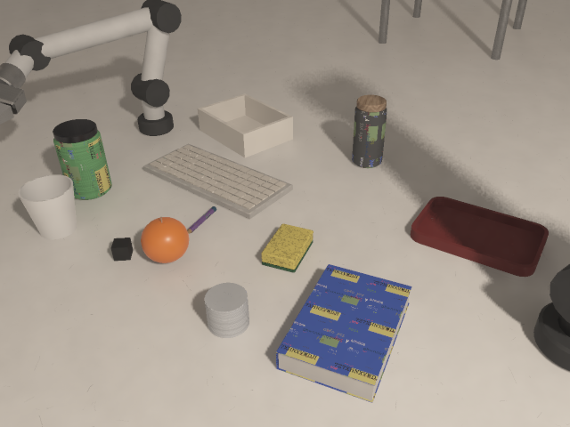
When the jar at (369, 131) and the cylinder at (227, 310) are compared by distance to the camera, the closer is the cylinder.
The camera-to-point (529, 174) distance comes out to 111 cm.
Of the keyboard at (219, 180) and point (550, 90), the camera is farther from point (550, 90).
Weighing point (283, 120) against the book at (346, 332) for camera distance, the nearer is the book at (346, 332).
